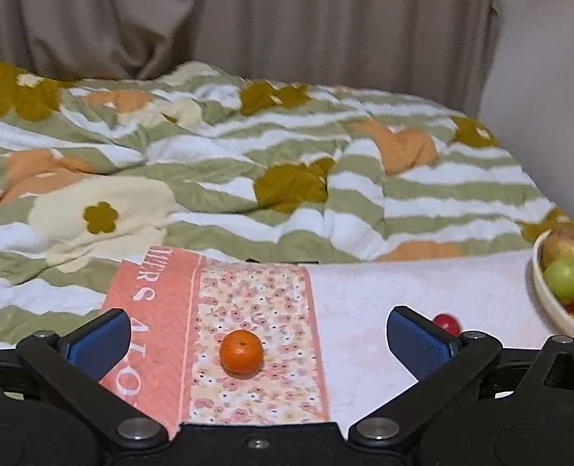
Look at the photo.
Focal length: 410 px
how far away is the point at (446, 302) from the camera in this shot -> Approx. 39.9 centimeters.
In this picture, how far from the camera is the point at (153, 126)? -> Approx. 91.1 centimeters.
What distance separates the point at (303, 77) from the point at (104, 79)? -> Approx. 71.7 centimeters.
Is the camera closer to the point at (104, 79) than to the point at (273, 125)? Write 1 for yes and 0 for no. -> 0
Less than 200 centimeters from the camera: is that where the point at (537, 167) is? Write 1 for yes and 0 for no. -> 1
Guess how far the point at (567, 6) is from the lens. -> Approx. 84.7 centimeters.
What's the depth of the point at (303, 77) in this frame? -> Approx. 142.9 centimeters.
